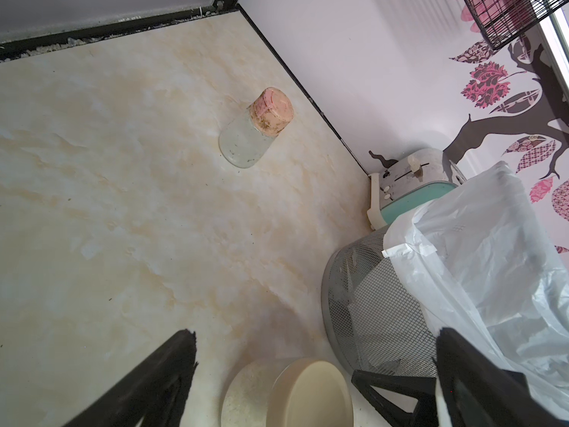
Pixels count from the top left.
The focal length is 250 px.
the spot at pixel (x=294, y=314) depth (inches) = 14.2
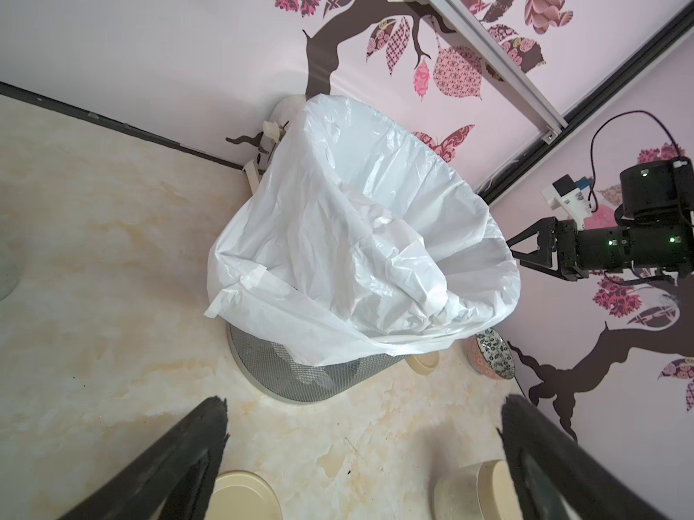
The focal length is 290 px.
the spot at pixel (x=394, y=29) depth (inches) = 19.6
